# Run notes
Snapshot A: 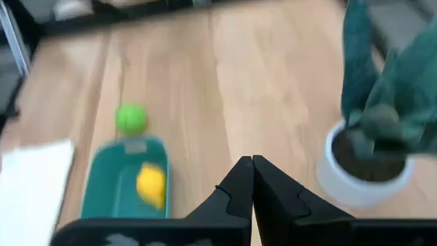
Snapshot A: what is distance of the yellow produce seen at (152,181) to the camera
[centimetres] 33.6 centimetres
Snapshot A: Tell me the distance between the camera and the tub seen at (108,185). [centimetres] 37.2 centimetres
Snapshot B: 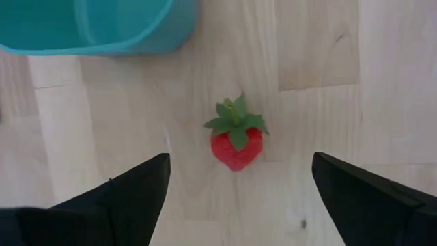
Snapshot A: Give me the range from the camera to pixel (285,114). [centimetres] 41.8 centimetres
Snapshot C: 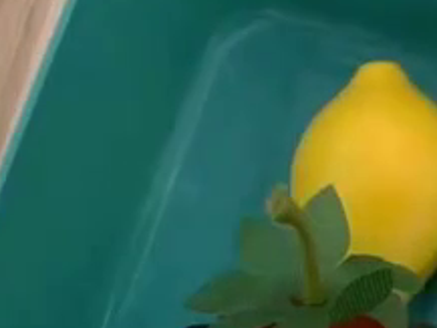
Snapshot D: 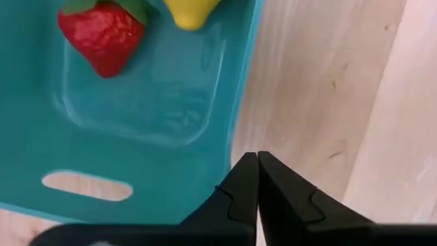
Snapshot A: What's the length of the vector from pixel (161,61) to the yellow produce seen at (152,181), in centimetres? 31.0 centimetres
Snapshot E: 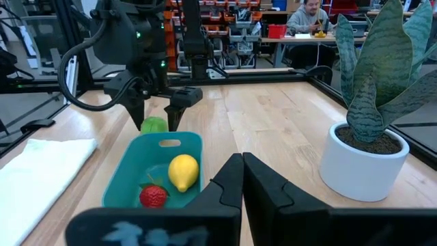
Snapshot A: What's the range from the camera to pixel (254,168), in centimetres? 8.9 centimetres
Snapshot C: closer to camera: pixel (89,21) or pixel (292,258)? pixel (292,258)
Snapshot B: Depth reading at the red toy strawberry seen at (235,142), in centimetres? 11.8 centimetres
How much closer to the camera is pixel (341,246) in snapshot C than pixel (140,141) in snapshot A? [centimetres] 26.9 centimetres
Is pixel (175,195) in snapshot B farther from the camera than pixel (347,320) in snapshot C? yep
